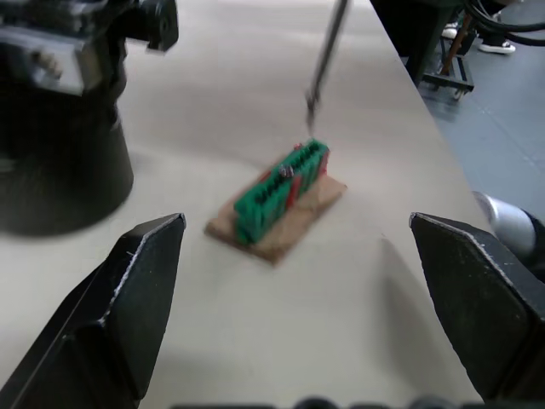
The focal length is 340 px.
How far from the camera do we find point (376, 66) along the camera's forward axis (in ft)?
0.741

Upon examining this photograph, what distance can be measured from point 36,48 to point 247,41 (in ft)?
0.601

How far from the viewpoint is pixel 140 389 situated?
67 millimetres

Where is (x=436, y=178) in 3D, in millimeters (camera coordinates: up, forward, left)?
(10, 144, -71)

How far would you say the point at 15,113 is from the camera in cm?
7.3

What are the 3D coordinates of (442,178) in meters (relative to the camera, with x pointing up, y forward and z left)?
(0.010, 0.144, -0.074)

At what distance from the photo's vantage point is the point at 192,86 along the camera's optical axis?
17.3 centimetres

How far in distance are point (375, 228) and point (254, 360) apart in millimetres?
62

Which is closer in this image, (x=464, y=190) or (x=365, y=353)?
(x=365, y=353)

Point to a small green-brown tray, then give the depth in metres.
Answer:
[282,200], 0.107 metres

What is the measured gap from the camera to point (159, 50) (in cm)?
8.4

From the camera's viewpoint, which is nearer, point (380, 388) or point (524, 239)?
point (380, 388)

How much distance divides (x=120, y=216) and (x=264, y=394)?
71 mm

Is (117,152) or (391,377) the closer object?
(391,377)

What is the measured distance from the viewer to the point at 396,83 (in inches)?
8.25

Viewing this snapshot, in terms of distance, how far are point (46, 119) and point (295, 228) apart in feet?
0.240

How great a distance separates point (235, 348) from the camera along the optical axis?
8.3cm

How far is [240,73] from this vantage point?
19.0 cm
